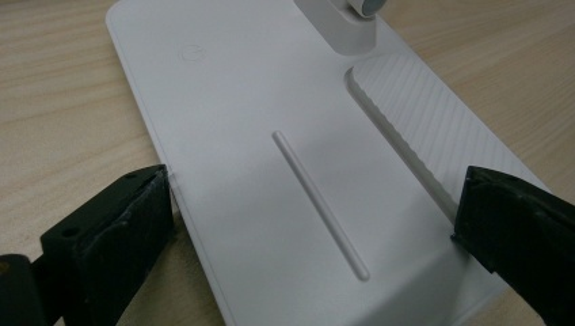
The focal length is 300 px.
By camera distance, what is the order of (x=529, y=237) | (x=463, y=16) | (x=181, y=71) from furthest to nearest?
(x=463, y=16)
(x=181, y=71)
(x=529, y=237)

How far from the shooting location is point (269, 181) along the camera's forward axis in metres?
0.100

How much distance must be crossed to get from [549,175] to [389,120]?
0.308 feet

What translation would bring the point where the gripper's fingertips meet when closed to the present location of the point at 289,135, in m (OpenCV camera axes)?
(-0.009, -0.018, -0.004)

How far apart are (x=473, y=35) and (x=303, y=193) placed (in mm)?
177

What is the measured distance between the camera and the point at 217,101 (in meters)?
0.112

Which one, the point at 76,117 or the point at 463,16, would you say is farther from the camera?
the point at 463,16

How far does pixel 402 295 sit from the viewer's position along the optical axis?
8.0 cm

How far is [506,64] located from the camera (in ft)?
0.599

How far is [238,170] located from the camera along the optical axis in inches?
3.94

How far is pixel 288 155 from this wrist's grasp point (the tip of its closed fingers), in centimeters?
1.6

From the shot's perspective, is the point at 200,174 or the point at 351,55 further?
the point at 351,55

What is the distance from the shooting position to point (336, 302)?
8.6 cm

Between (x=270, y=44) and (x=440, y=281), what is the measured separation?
111mm

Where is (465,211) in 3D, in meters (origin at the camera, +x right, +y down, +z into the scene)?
(0.051, 0.014, 0.083)

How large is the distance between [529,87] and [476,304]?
15.6 centimetres

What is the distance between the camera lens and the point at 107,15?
0.405 feet

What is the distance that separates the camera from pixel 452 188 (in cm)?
9.5

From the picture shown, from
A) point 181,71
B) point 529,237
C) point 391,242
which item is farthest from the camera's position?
point 181,71

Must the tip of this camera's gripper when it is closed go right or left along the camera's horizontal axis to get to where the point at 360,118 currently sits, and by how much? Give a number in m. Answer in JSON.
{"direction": "right", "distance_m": 0.020}

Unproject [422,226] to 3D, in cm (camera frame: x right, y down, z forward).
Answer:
(4.2, 2.0, 9.1)

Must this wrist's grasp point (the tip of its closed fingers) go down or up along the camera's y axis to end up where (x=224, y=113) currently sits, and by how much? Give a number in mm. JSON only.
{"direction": "up", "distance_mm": 26}

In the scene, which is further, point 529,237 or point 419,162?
point 419,162

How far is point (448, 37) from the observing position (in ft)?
0.612

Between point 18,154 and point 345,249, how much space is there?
117 millimetres

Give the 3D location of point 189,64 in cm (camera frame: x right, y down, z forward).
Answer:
(-3.9, -4.0, 11.8)
